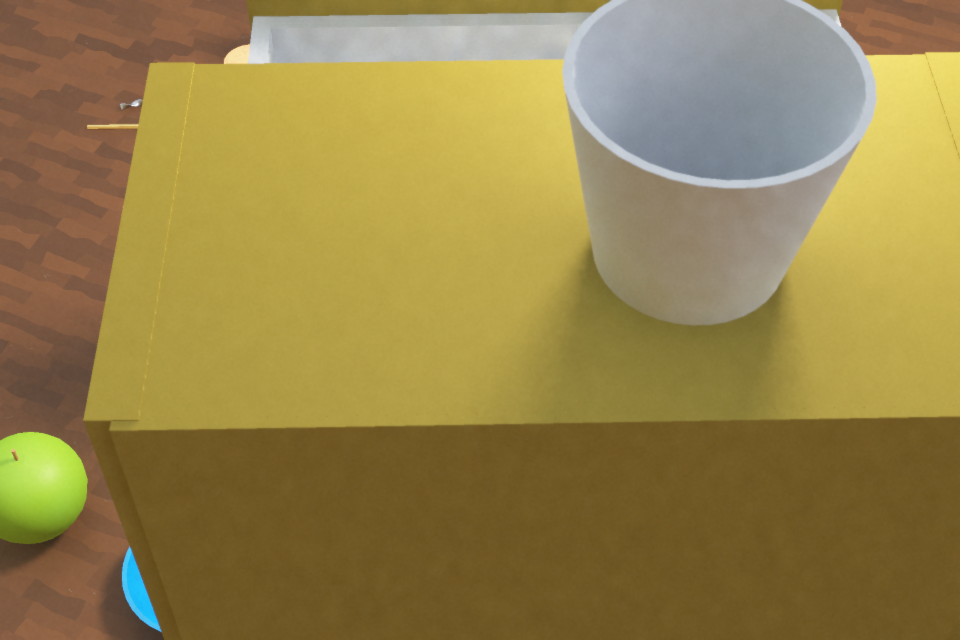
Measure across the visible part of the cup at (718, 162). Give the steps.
Actual size ≈ 7.8 cm
Opposite edges: (577, 162), (847, 162)
Size in the image = 847 − 577 = 270 px
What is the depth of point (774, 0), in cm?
44.3
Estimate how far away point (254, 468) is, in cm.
45.0
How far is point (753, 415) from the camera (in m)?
0.436
